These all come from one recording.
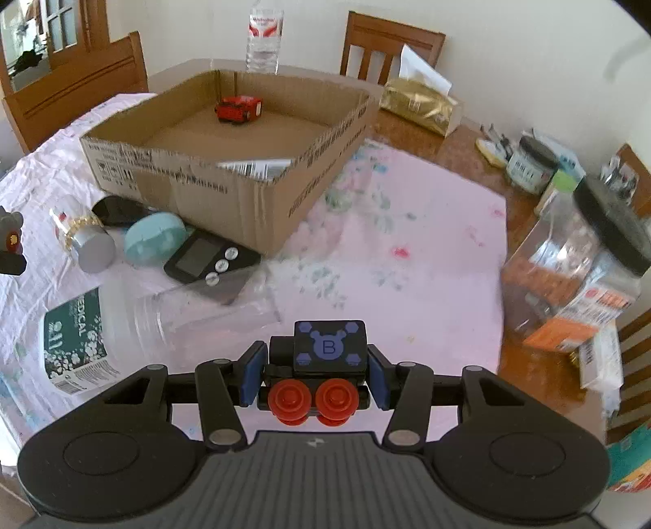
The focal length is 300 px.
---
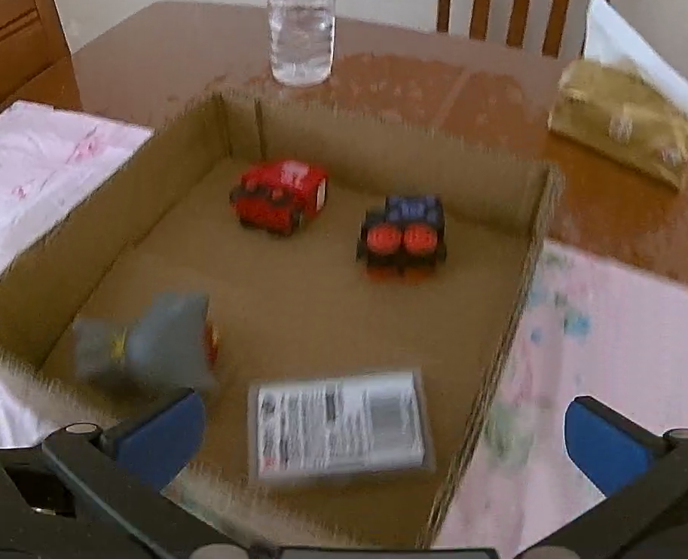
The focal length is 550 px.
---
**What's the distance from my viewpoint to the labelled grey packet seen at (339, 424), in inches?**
Around 10.2 in.

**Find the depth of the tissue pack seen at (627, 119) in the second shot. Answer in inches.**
Its depth is about 15.9 in.

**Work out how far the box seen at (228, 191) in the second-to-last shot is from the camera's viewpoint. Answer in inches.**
Roughly 7.9 in from the viewpoint.

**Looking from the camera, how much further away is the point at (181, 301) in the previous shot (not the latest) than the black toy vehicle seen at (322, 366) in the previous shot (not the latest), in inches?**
3.9 in.

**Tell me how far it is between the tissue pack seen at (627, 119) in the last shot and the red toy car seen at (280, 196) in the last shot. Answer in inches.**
About 11.3 in, straight-line.

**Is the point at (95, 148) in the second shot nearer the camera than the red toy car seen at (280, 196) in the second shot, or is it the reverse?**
The red toy car seen at (280, 196) in the second shot is nearer the lens.

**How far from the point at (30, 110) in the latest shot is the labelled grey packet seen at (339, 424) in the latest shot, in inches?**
19.2 in or so.

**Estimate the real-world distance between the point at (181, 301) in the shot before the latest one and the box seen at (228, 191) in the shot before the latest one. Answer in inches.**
Roughly 3.5 in.

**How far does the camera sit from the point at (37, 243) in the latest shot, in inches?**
Estimated at 11.1 in.

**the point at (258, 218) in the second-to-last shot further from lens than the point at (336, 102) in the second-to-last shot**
Nope.

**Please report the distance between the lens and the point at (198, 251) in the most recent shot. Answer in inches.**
Depth: 14.1 in.

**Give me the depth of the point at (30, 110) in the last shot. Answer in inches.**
I'd say 20.3 in.

